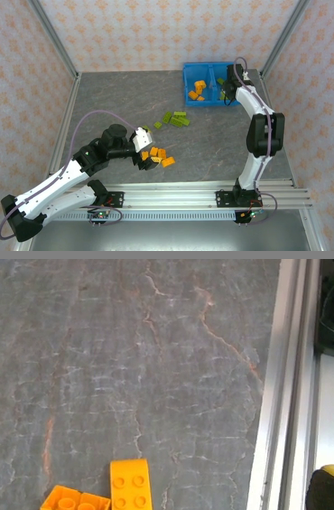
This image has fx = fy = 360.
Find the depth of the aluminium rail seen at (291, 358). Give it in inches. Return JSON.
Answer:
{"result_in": 15.2}
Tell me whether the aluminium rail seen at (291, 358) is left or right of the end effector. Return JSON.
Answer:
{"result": "right"}
